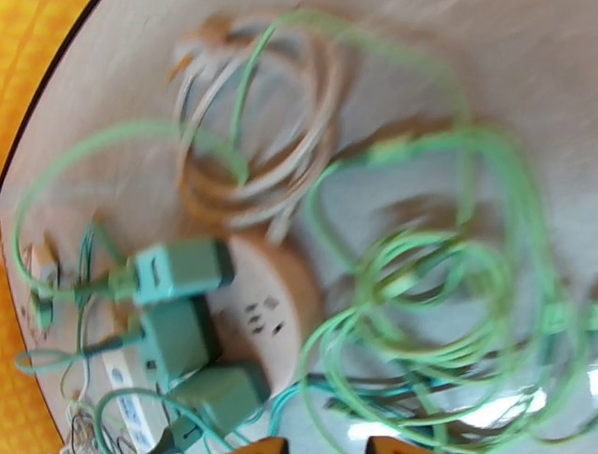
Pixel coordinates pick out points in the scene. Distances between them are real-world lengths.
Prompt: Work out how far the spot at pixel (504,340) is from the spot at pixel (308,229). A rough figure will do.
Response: 118 mm

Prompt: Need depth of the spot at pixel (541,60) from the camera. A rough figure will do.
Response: 137 mm

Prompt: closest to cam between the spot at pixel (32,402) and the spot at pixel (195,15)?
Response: The spot at pixel (195,15)

